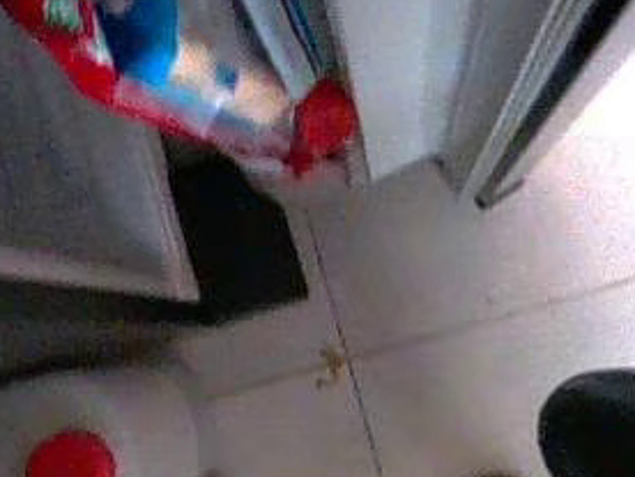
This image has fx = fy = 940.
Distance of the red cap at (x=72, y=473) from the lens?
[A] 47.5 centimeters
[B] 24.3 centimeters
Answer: [A]
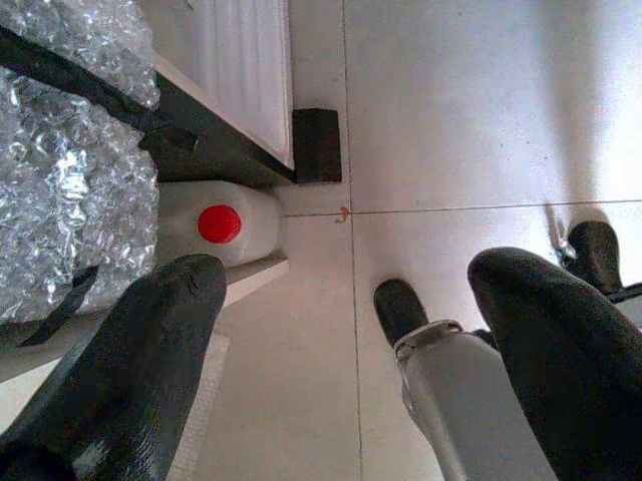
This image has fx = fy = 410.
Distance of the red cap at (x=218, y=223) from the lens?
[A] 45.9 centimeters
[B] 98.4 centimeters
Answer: [A]
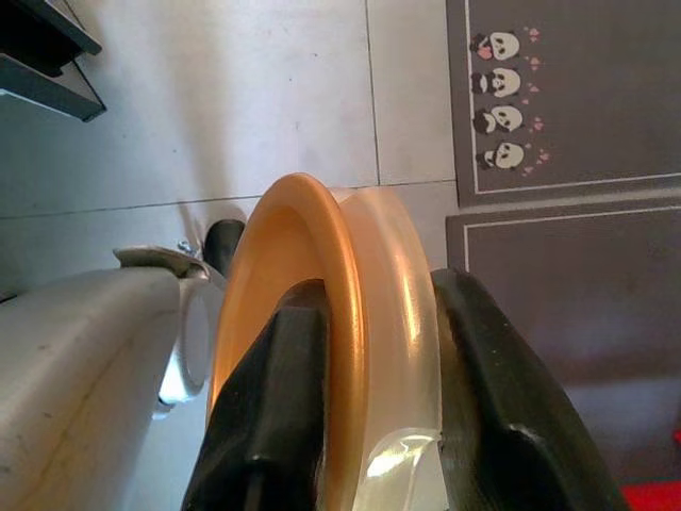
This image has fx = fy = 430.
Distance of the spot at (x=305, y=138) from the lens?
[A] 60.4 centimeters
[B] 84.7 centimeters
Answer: [A]
